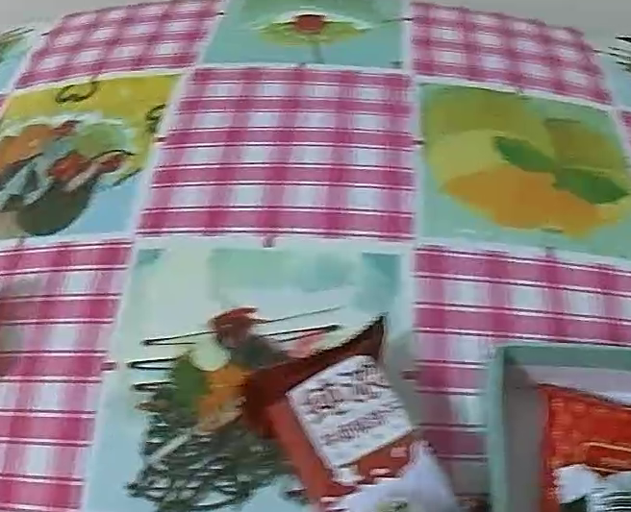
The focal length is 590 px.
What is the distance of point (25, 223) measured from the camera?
272mm

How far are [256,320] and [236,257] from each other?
3.2 cm

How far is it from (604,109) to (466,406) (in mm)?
217

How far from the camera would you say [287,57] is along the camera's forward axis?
338mm

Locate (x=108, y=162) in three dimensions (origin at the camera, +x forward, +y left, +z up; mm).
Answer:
(291, 106, 52)

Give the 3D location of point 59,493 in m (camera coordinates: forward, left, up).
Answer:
(0.194, 0.099, -0.080)

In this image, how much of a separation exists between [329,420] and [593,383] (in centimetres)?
10.1

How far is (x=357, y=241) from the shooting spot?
0.843 ft

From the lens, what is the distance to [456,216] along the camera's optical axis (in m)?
0.264

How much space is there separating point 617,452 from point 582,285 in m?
0.085

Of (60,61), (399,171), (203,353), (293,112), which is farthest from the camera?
(60,61)

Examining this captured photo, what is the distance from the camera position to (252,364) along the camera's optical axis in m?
0.224

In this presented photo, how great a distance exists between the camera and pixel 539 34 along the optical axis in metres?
0.366

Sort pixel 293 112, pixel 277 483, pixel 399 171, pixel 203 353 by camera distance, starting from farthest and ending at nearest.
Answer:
1. pixel 293 112
2. pixel 399 171
3. pixel 203 353
4. pixel 277 483

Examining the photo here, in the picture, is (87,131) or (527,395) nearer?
(527,395)

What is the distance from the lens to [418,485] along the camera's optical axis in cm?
16.8

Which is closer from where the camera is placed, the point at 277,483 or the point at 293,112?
the point at 277,483

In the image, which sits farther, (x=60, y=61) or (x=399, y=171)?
(x=60, y=61)

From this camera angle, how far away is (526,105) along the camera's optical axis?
1.035 feet

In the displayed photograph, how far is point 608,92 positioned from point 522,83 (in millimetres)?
58

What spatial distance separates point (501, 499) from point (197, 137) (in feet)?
0.739

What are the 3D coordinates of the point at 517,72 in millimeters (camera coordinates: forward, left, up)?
(335, -115, 117)

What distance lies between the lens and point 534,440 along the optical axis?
19.3 centimetres
